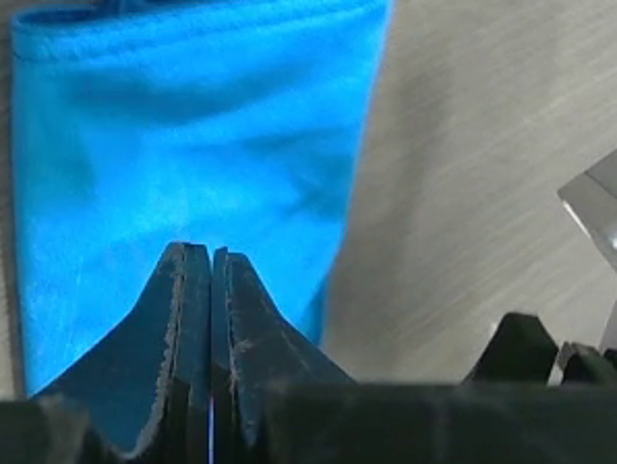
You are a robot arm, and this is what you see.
Between the surface at (595, 108) and the surface at (21, 166), the more distant from the lens is the surface at (595, 108).
The z-distance from the camera to the surface at (158, 129) is 16.1 centimetres.
In camera coordinates, the surface at (369, 197) has a depth of 26.0 centimetres.
The distance from the camera to the surface at (158, 106) comes out to 15.8 centimetres.
The surface at (586, 264) appears at a camera distance of 41.5 centimetres.
The distance from the camera to the surface at (379, 154) is 25.4 centimetres.
Taking depth into account, the surface at (379, 154) and the surface at (595, 108) are 13.5 centimetres apart.
The real-world distance between the surface at (369, 197) and the surface at (21, 166) is approximately 12.9 centimetres.
